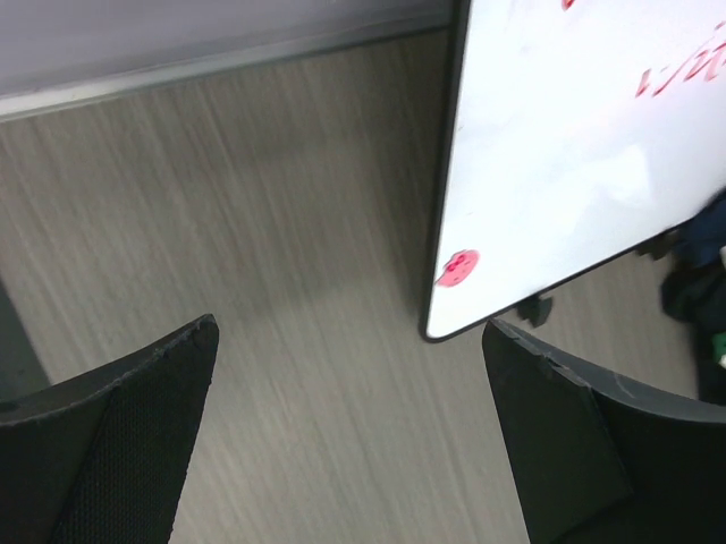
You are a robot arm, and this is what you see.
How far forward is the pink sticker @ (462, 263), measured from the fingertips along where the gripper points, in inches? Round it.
Approximately 3 inches
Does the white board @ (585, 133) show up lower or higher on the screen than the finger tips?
Higher
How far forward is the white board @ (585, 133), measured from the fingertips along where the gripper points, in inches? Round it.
Approximately 5 inches
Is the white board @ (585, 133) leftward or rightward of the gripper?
Right
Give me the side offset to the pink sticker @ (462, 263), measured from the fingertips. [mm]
61 millimetres to the right
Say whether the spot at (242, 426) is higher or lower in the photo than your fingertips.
Lower
